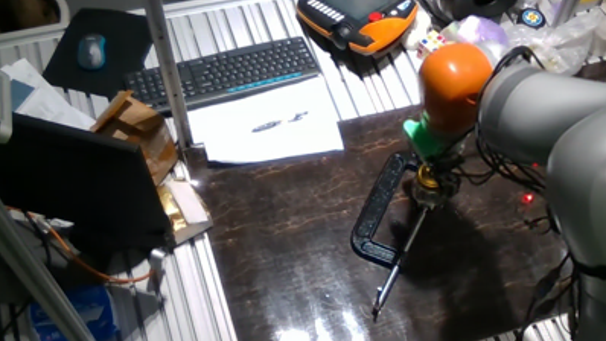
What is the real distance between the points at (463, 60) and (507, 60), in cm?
8.3
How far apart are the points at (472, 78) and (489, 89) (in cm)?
9.7
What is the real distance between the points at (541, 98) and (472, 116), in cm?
21.9
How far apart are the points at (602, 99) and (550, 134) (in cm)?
7.8
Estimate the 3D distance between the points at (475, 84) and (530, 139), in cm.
19.3
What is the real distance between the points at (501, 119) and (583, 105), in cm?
11.2
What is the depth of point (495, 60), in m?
1.13
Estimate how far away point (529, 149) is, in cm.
94.5
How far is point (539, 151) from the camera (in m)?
0.94
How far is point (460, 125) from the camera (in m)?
1.16
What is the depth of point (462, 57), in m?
1.09
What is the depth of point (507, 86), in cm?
96.6
